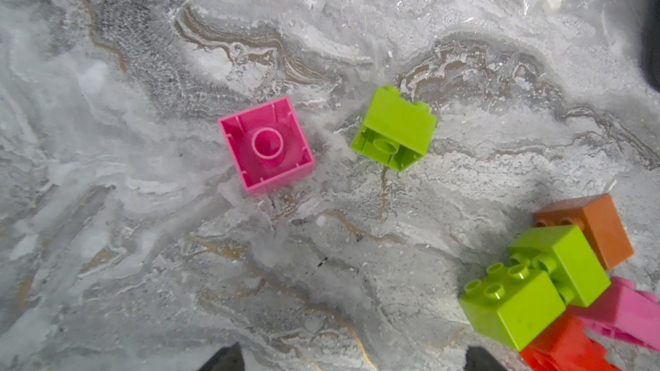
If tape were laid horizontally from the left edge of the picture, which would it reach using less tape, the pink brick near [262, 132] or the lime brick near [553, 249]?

the pink brick

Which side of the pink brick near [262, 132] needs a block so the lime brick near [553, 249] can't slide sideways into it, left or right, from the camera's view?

right

